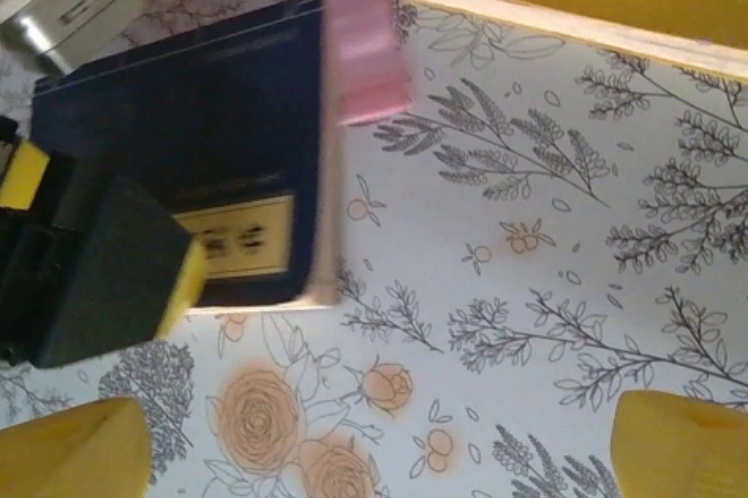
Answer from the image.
| TCP delta to the pink strap at (361, 18) | 0.2 in left, 1.1 in up, 7.4 in forward |
